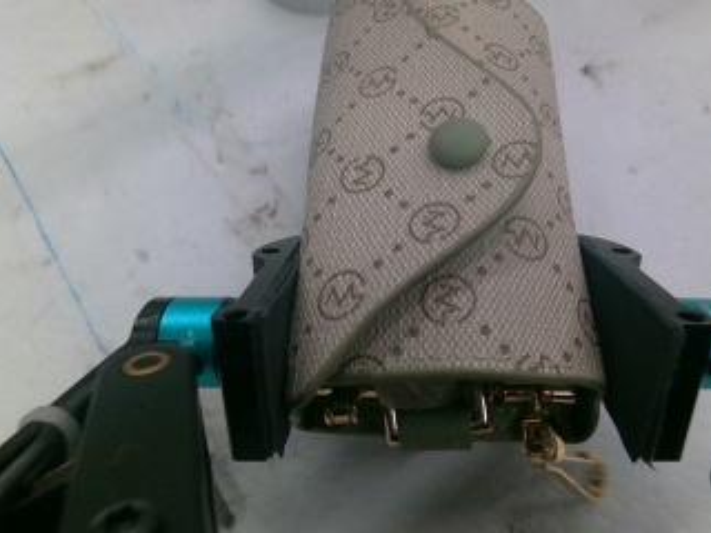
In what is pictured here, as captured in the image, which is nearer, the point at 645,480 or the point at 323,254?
the point at 323,254

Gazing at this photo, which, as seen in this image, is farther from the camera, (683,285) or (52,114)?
(52,114)

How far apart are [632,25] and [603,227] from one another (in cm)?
9.6

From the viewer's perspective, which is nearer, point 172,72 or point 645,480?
point 645,480

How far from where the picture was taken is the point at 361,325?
6.8 centimetres

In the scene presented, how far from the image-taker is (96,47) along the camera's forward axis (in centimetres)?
19.0

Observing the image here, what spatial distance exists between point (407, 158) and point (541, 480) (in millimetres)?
73

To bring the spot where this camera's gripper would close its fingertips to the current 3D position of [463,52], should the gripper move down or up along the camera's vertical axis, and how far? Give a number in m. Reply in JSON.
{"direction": "up", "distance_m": 0.046}

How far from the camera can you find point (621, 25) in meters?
0.169

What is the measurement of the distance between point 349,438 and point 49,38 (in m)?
0.193

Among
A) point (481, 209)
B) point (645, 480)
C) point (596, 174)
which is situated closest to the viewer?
point (481, 209)

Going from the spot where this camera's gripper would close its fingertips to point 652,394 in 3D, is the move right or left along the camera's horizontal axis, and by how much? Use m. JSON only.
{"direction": "right", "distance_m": 0.022}

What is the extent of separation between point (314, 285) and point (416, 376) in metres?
0.021

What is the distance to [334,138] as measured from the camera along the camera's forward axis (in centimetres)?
8.5

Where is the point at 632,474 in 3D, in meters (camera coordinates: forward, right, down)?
(0.096, 0.058, 0.044)

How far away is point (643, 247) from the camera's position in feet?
0.399

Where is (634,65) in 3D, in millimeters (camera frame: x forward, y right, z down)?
(157, 96, -70)

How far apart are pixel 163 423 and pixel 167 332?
0.082ft

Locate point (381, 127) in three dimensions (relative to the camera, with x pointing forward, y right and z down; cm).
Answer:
(8.3, 0.5, -2.4)

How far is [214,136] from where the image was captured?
159mm

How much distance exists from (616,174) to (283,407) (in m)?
0.116

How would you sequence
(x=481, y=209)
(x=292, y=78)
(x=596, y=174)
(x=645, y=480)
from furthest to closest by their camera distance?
(x=292, y=78) > (x=596, y=174) > (x=645, y=480) > (x=481, y=209)

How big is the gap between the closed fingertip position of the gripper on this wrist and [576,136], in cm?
7.5

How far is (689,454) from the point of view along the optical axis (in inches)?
3.68

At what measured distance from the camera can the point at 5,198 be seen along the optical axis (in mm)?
154

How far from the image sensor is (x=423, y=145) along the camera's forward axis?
0.258ft

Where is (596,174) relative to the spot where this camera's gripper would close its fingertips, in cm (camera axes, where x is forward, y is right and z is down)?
(2.4, 5.0, -3.3)
